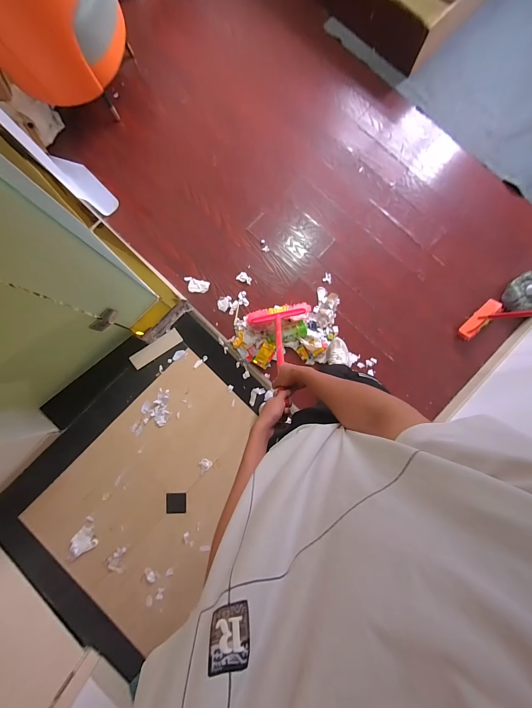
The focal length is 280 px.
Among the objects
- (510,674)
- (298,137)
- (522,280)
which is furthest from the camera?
(298,137)

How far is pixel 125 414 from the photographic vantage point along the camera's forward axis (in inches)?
54.31

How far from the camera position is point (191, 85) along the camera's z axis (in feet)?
4.754

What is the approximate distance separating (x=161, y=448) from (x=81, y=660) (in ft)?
2.927

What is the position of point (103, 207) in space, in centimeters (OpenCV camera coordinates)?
(-80.6, -72.8, 140.1)

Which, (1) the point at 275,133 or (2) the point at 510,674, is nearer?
(2) the point at 510,674

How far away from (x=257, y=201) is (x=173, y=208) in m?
0.430

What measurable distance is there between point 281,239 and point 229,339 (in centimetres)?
57.9

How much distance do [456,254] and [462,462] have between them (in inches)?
56.54

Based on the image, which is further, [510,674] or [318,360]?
[318,360]

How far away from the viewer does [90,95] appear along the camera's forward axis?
4.294 ft

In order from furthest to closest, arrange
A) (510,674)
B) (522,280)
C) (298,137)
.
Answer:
(298,137) > (522,280) > (510,674)

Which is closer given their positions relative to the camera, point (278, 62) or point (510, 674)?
point (510, 674)

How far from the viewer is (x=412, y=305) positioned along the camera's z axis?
53.41 inches

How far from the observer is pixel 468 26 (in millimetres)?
1383

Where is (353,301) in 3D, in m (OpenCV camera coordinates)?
(0.432, -0.259, 1.397)

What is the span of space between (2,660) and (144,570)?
0.548 meters

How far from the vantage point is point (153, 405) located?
137.7 centimetres

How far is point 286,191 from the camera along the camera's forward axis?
4.587ft

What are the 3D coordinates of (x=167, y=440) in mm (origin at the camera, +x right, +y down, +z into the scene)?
(-476, 421, 1366)

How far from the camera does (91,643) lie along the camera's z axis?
1.239 metres

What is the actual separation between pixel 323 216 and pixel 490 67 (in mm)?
1011

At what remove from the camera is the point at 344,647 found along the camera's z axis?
7.30 inches
